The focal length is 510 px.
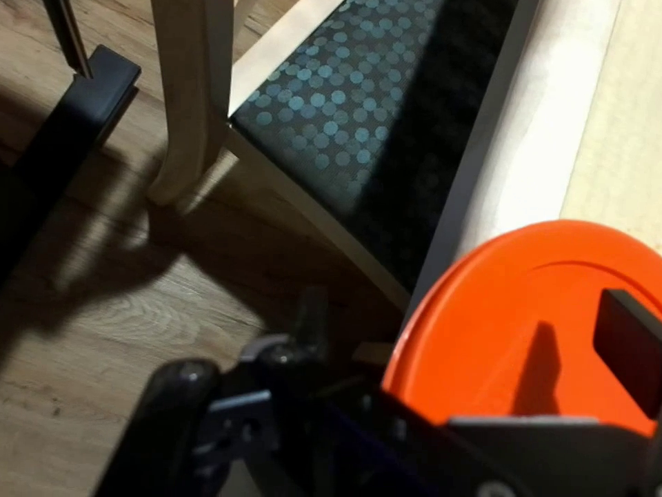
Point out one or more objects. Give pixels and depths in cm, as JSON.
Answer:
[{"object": "chair", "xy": [333, 110], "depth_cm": 52.1}, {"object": "floor", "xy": [147, 318], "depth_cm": 90.6}]

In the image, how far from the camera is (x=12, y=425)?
824 mm

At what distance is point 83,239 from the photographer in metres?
0.896

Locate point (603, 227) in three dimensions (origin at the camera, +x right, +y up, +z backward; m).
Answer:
(0.100, 0.008, -0.181)

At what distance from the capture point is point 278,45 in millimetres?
528

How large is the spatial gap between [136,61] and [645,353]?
3.321 ft

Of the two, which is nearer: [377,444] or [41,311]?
[377,444]

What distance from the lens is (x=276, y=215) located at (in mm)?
1011

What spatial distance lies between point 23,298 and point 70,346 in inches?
4.16

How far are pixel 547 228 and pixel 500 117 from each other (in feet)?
0.223

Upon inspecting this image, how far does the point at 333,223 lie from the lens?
561 millimetres

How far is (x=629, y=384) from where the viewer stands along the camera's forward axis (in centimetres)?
13.4

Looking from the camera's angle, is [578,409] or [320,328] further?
[578,409]

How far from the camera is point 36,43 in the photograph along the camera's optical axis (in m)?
0.932

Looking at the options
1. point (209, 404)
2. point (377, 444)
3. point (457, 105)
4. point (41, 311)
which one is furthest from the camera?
point (41, 311)

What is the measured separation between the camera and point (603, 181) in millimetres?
199

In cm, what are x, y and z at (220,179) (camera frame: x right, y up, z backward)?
(-21.0, 13.1, -98.5)

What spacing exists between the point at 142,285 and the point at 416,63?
0.617m
